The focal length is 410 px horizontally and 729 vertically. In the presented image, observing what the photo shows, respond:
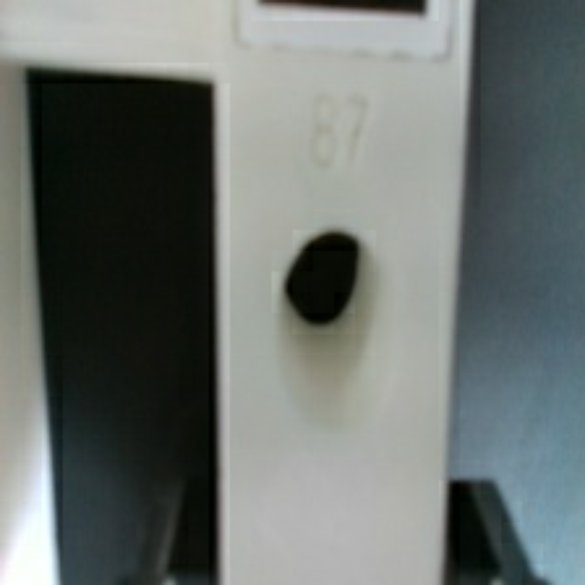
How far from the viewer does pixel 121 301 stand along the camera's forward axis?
0.271 ft

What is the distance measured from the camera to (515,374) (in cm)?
8.6

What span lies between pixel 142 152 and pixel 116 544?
4.8 cm

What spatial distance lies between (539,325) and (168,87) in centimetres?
7.8

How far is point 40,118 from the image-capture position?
0.245ft

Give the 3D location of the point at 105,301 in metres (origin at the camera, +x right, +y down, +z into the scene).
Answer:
(-0.038, 0.002, 0.083)

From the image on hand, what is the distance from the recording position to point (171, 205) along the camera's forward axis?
0.081 m

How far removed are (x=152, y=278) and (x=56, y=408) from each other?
0.024m

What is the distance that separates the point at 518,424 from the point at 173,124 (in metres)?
0.078

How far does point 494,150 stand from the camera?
0.263 ft

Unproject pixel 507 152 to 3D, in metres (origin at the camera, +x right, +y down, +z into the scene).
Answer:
(0.041, -0.015, 0.080)

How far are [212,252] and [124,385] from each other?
0.024 metres

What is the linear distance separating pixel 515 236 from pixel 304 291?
1.68 inches

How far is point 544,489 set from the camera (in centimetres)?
8.9

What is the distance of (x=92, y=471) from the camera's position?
8.7cm

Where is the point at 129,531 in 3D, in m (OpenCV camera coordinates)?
(-0.036, 0.029, 0.089)

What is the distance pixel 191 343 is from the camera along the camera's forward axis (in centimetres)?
8.4

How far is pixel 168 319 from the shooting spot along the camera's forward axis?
8.3 centimetres
